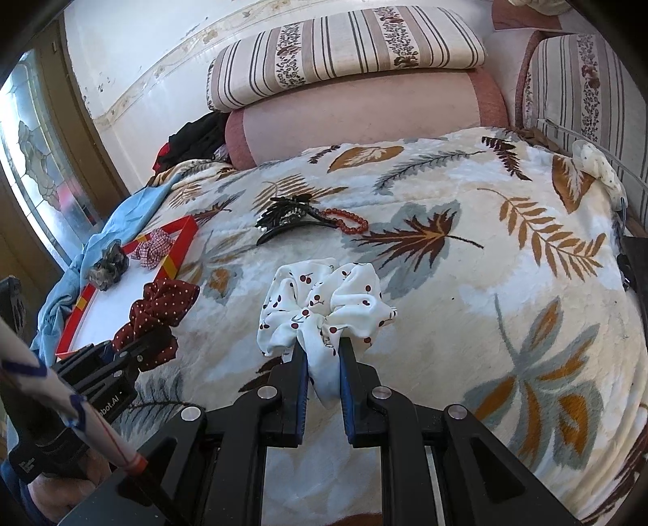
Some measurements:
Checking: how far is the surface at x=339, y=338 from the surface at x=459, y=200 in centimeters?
25.0 centimeters
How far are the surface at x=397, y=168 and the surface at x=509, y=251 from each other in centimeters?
23.9 centimeters
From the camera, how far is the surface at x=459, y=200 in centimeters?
25.8 centimeters
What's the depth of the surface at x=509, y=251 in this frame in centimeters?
18.5 centimeters
